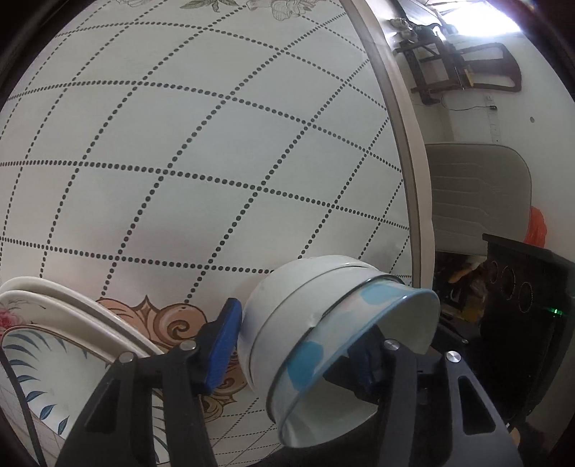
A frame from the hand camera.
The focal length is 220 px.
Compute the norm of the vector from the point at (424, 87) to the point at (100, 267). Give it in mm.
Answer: Around 1877 millimeters, point to point.
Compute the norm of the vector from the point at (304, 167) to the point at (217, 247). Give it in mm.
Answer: Around 80 millimeters, point to point.
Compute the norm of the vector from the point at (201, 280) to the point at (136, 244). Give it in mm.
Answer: Around 49 millimeters, point to point.
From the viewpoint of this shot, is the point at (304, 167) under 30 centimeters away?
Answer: Yes
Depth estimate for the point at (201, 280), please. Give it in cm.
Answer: Its depth is about 13.5 centimeters.
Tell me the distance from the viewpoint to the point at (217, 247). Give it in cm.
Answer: Around 13.5 centimeters.
